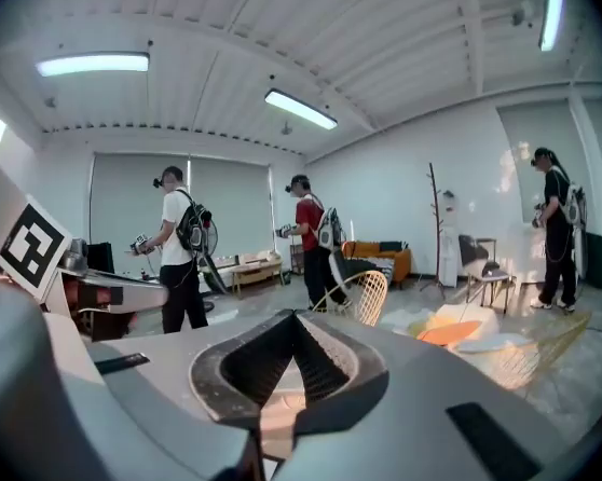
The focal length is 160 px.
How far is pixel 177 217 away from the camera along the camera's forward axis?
0.985 meters

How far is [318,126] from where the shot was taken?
267.7 centimetres

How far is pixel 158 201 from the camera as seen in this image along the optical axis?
2.216 metres

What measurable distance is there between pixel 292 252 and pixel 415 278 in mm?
2528

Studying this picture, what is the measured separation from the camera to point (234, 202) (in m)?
3.097

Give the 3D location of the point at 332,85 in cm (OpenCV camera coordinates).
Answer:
(43.5, -197.9, 157.2)

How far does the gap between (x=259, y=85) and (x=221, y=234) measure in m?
2.565

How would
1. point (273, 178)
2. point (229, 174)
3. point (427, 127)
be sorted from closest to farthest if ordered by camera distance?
point (427, 127), point (229, 174), point (273, 178)

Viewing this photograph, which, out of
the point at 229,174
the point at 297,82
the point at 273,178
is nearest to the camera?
the point at 297,82

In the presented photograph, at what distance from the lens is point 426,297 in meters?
1.788

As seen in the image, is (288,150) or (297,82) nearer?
(297,82)

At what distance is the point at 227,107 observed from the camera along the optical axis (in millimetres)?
1831

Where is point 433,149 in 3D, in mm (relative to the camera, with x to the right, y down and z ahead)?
(2125, -1404, 1967)

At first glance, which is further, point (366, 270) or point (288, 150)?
point (288, 150)

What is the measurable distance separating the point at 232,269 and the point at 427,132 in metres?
4.157

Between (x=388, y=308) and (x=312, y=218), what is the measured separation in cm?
139.7

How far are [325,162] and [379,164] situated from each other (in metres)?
1.342

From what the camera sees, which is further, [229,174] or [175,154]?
[229,174]

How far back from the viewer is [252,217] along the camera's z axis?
3.360m

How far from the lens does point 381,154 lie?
2645 mm

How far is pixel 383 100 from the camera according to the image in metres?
1.899

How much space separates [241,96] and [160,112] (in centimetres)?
127.0

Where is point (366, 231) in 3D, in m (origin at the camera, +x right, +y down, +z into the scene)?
(1.297, -0.172, 3.127)
